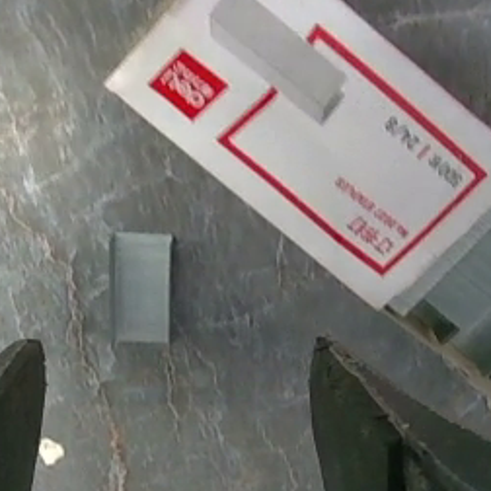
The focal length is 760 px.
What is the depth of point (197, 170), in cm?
15.2
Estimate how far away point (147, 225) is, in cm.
15.7
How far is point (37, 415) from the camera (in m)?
0.14
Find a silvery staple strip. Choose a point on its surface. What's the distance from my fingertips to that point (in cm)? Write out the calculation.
Where the fingertips would meet: pixel (174, 359), depth ~ 14.9 cm
Silvery staple strip: pixel (248, 30), depth ~ 12.1 cm
Ahead = object depth - fingertip depth = 12.1 - 14.9 = -2.8 cm
Right of the fingertips ~ 1.2 cm
Down from the fingertips ~ -5.6 cm
Straight-line distance = sqrt(ahead**2 + right**2 + down**2) = sqrt((-2.8)**2 + 1.2**2 + (-5.6)**2) = 6.4 cm
